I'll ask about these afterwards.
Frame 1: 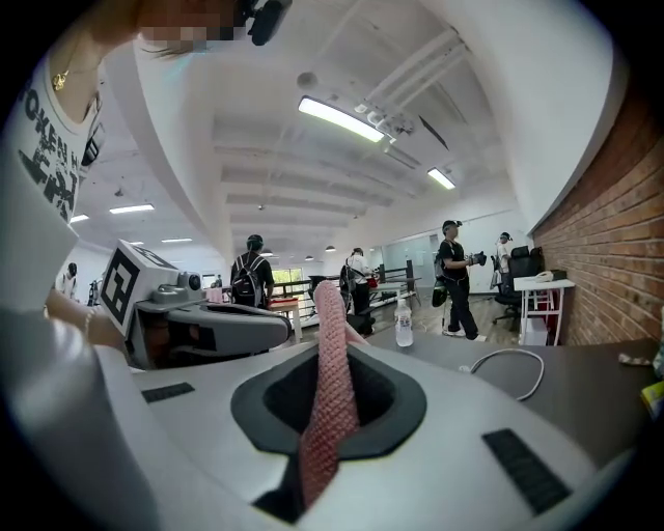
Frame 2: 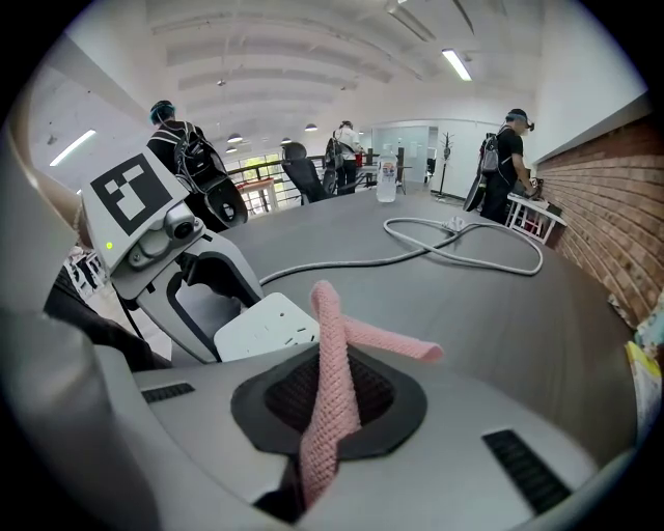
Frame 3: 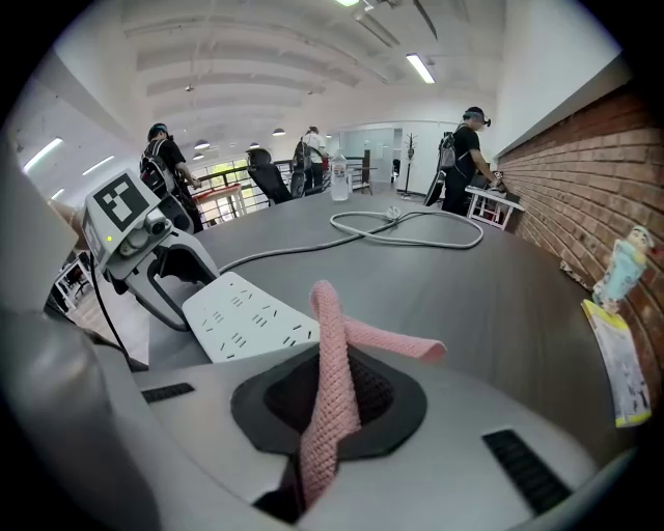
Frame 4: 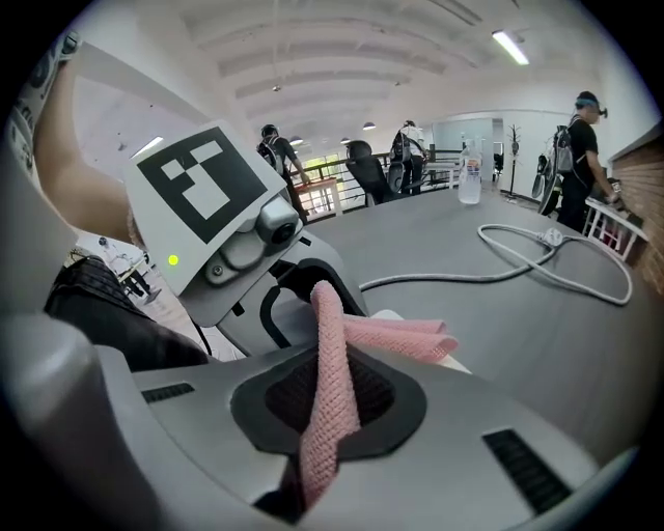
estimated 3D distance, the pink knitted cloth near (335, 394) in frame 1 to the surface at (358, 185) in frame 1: 4.88 m
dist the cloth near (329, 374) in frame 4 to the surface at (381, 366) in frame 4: 0.03 m
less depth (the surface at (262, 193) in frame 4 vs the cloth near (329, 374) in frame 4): the cloth near (329, 374) in frame 4
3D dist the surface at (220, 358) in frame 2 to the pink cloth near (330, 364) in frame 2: 0.11 m
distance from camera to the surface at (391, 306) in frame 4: 0.17 m
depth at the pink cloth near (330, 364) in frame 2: 0.08 m
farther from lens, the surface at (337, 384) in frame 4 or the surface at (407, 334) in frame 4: the surface at (407, 334) in frame 4
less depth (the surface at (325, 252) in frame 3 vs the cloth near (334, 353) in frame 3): the cloth near (334, 353) in frame 3
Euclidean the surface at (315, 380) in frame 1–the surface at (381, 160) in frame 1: 4.00 m
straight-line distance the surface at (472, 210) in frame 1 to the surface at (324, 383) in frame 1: 5.37 m
